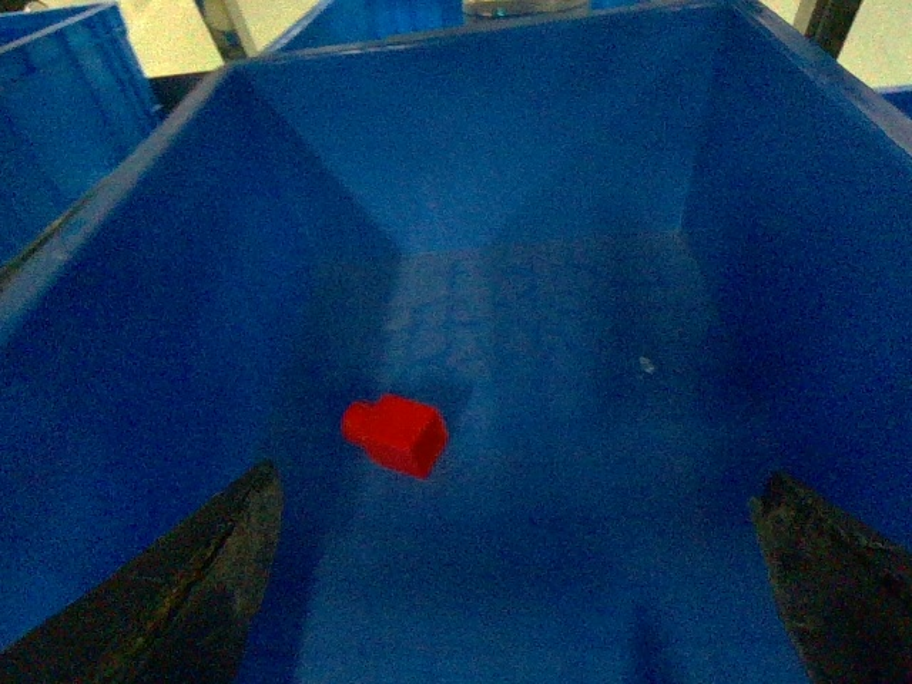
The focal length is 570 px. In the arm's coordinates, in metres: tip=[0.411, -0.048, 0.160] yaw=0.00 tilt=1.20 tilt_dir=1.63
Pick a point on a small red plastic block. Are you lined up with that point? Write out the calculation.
Small red plastic block: pixel (396, 435)
Spot straight below the gripper: (541, 674)
Error right in the picture ≈ -0.073 m
Error up in the picture ≈ 0.115 m
Picture right, in the arm's axes = (cos(yaw), sin(yaw)) = (cos(0.00), sin(0.00)) = (1.000, 0.000)
Picture up, in the arm's axes = (-sin(yaw), cos(yaw)) = (0.000, 1.000)
Move = error right × picture right + error up × picture up = -0.073 × (1.000, 0.000) + 0.115 × (0.000, 1.000) = (-0.073, 0.115) m
Goal = tip + move = (0.411, -0.048) + (-0.073, 0.115) = (0.338, 0.067) m
Distance to move = √((-0.073)² + 0.115²) = 0.136 m
Lined up (within 0.02 m)? 0.136 ≥ 0.02, so no
